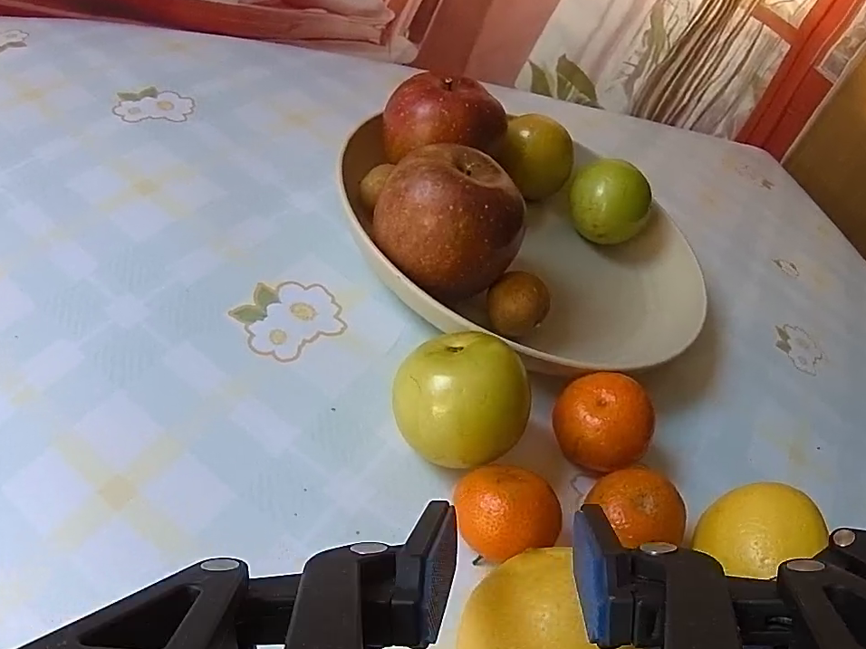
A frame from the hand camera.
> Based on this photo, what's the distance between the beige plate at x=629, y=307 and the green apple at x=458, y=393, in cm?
Around 15.8 cm.
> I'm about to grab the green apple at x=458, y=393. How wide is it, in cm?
Around 4.6 cm.
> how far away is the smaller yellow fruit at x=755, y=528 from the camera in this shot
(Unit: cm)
Around 22.2 cm.
